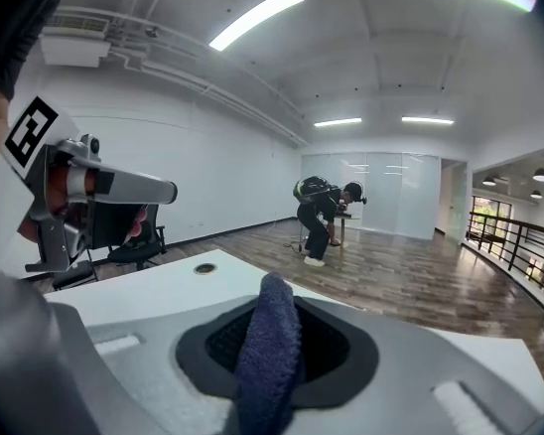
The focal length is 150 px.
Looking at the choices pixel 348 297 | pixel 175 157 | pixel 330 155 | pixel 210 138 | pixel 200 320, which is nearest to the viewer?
pixel 200 320

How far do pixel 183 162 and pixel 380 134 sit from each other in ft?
15.459

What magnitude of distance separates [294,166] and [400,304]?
15.138 feet

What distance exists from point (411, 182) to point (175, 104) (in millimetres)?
5351

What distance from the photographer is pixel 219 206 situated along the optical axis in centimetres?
295.4

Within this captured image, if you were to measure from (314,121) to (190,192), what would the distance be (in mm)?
4085

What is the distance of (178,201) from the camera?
7.520 ft

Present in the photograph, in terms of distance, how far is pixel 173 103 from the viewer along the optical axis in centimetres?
189.1

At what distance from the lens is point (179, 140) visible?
6.984ft

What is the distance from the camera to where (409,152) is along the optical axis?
284.8cm

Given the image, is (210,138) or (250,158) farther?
(250,158)

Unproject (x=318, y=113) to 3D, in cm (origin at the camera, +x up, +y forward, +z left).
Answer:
(301.8, 374.3, -129.1)

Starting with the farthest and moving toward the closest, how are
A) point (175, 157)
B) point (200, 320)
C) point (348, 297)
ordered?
point (175, 157) > point (348, 297) > point (200, 320)

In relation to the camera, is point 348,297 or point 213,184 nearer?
point 348,297

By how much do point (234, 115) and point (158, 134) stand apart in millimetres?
1634

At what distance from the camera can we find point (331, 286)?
1.396 meters

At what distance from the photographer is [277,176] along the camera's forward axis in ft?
13.854

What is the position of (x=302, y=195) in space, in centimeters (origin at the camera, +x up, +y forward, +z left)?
(25.8, 168.0, -34.6)

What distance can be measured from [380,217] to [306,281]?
3345mm

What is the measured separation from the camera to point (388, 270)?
1.596 metres

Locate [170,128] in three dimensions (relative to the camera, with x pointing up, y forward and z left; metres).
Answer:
(1.430, 1.973, 1.634)

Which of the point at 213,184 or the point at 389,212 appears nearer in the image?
the point at 213,184

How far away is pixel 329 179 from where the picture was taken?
14.086 ft
